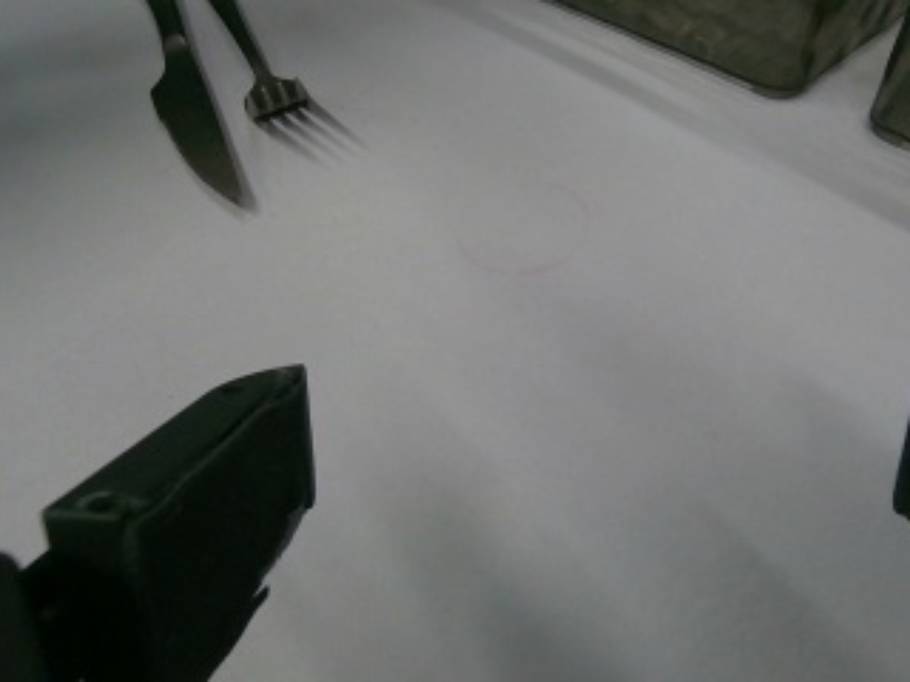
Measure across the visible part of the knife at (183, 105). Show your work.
Real size ≈ 2.0 cm
Opposite edges: (161, 114), (209, 96)
Apparent size = √((209 - 161)² + (114 - 96)²) = 51 px
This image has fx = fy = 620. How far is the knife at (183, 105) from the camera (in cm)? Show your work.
Distance = focal length · real size / apparent size = 620 · 2.0 / 51 = 24.3 cm
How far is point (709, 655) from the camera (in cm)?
11.0
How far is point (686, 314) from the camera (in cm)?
15.7
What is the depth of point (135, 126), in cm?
24.0
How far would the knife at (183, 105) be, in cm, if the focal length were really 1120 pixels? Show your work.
Distance = focal length · real size / apparent size = 1120 · 2.0 / 51 = 43.9 cm
